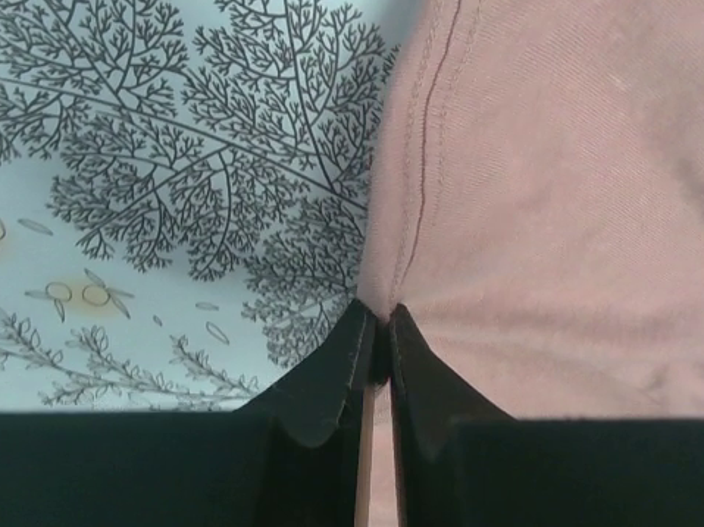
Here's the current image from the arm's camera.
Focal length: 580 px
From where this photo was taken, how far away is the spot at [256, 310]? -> around 16.1 centimetres
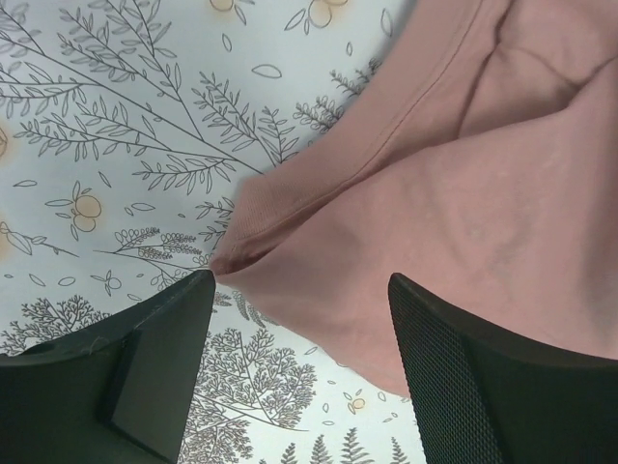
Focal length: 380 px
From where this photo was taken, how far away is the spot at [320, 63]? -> around 15.0 centimetres
